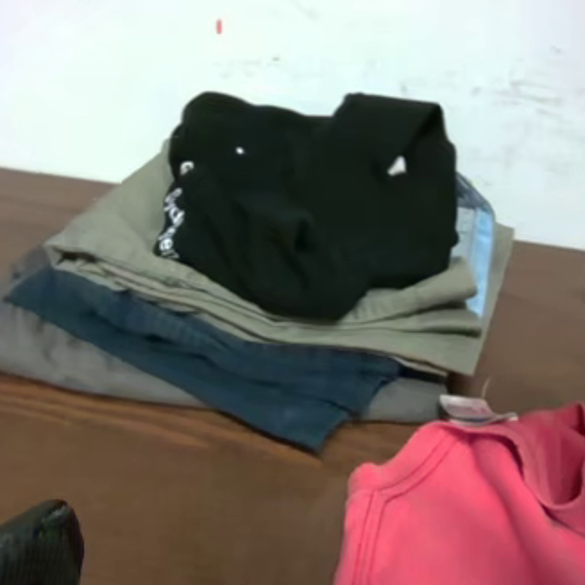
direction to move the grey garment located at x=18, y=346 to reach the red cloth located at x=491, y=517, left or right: right
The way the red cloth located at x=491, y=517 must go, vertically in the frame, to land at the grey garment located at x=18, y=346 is up.
